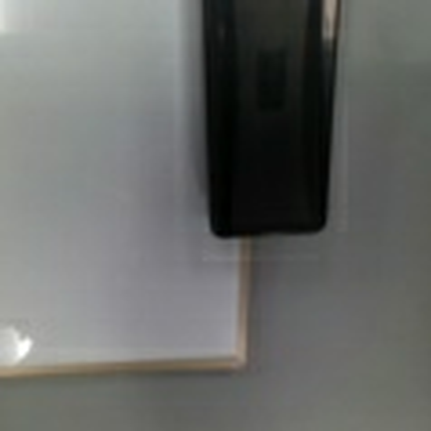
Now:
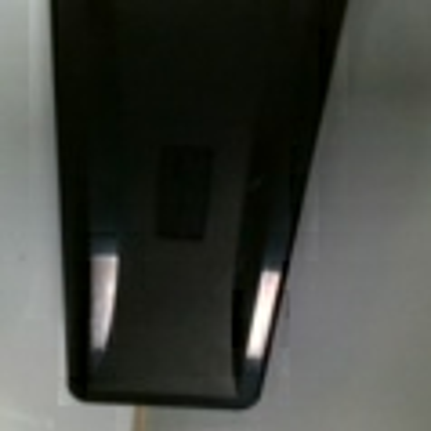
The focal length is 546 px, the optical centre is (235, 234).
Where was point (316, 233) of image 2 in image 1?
[343, 138]
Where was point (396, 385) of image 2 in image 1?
[418, 248]
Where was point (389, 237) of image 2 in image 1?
[390, 133]
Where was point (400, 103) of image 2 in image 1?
[379, 42]
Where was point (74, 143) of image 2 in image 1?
[210, 58]
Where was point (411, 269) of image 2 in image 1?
[409, 155]
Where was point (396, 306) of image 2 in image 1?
[405, 184]
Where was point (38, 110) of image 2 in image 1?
[169, 73]
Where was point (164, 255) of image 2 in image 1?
[261, 122]
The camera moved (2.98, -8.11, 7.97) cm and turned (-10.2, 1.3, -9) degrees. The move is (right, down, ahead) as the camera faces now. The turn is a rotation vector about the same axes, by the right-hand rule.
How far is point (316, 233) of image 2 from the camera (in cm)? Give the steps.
In image 1: (343, 138)
Lens distortion: small
Corrected for the turn = (343, 138) rotated by (10.2, -1.3, 9) degrees = (357, 53)
Disparity in y = 53 - 233 = -180 px
Pixels from centre = 53 - 234 = -181 px
Depth = (focal length × move down - pixels from centre × move ahead) / disparity = (546 × (-8.11) - (-181) × 7.97) / (-180) = (-4428.06 - (-1442.57)) / (-180) = -2985.49 / (-180) = 16.6 cm
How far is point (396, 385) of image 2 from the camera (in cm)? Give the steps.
In image 1: (418, 248)
Lens distortion: small
Corrected for the turn = (418, 248) rotated by (10.2, -1.3, 9) degrees = (409, 178)
Disparity in y = 178 - 385 = -207 px
Pixels from centre = 178 - 234 = -56 px
Depth = (focal length × move down - pixels from centre × move ahead) / disparity = (546 × (-8.11) - (-56) × 7.97) / (-207) = (-4428.06 - (-446.32)) / (-207) = -3981.74 / (-207) = 19.2 cm
